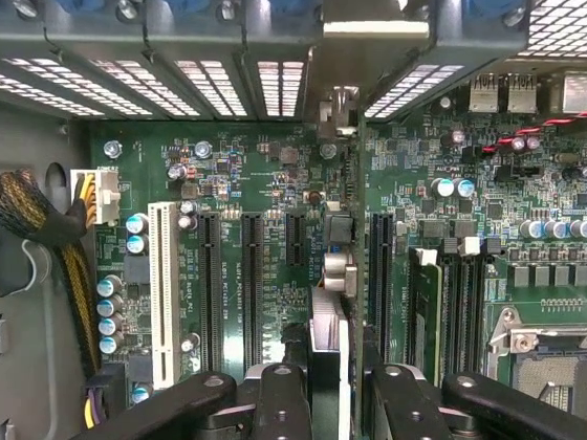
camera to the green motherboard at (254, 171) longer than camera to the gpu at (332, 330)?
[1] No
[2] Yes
[2] Yes
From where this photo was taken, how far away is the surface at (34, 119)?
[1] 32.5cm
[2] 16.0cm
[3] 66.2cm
[2] 16.0cm
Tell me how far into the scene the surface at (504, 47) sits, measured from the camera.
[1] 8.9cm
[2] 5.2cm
[1] 8.9cm
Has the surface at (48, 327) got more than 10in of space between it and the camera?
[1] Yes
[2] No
[2] No
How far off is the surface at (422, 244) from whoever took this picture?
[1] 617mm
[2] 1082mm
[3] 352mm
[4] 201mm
[4] 201mm
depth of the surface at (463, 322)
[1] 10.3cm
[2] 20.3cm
[2] 20.3cm
